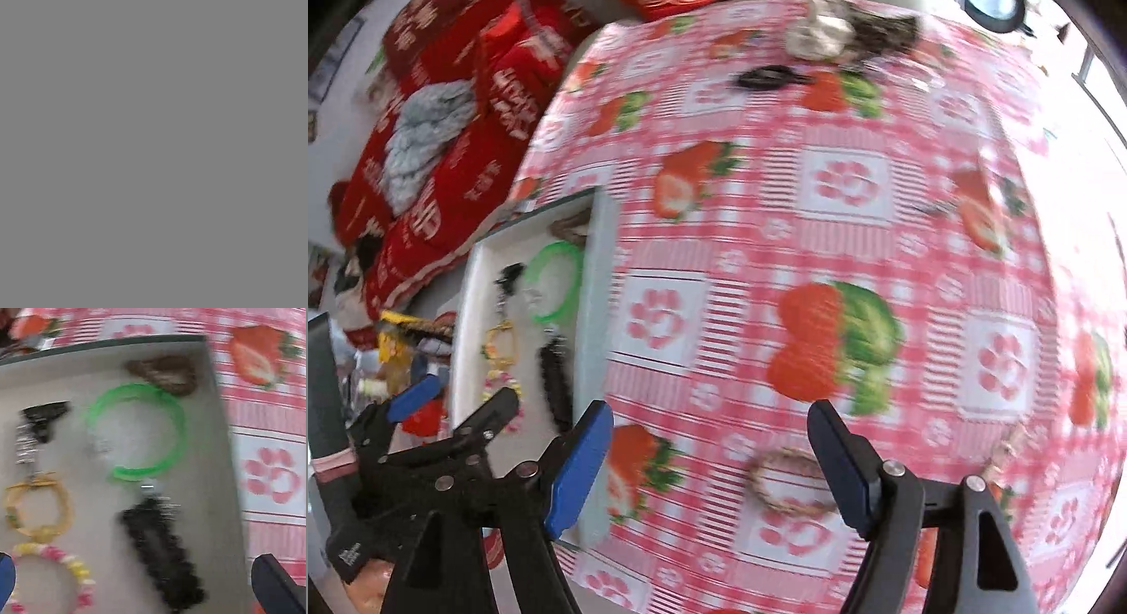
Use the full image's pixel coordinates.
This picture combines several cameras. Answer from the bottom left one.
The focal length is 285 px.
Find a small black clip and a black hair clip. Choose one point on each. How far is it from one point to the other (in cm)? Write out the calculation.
Small black clip: at (42, 421), depth ≈ 21.7 cm
Black hair clip: at (162, 555), depth ≈ 18.1 cm
Offset in the image plane ≈ 13.2 cm
Depth offset = 21.7 - 18.1 = 3.6 cm
Distance = √(offset in the image plane² + depth offset²) = √(13.2² + 3.6²) = 13.7 cm
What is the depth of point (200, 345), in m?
0.212
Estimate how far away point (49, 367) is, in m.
0.233
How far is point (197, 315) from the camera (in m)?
0.261
